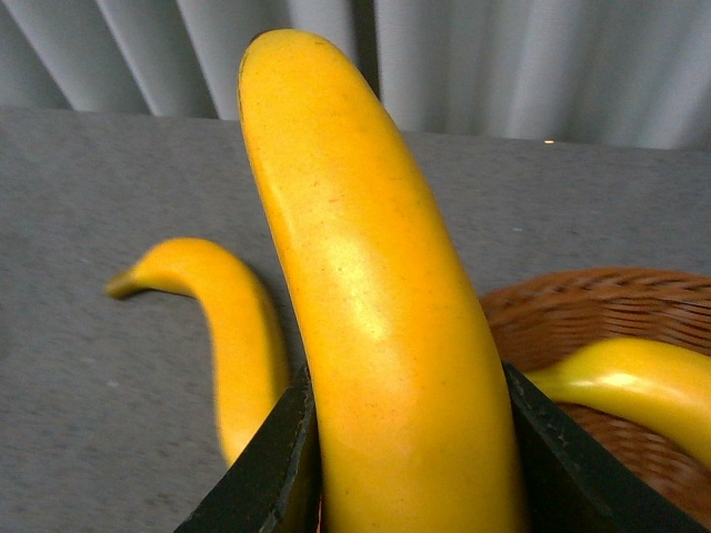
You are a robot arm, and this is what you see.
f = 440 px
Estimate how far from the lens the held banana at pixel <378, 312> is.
7.4 centimetres
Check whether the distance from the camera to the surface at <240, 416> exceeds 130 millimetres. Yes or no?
yes
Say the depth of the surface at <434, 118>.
41.8 centimetres
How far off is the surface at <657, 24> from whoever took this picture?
32.8 centimetres
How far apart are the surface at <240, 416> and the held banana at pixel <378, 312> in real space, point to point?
16.2 centimetres
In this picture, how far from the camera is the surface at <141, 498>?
22.3 centimetres
